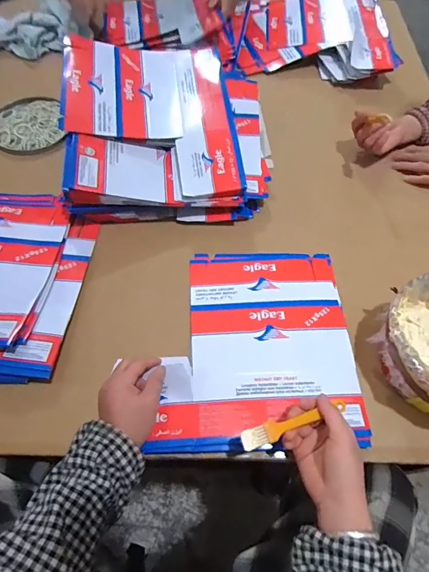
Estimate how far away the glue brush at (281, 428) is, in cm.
43.5
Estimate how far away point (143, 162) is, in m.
0.621
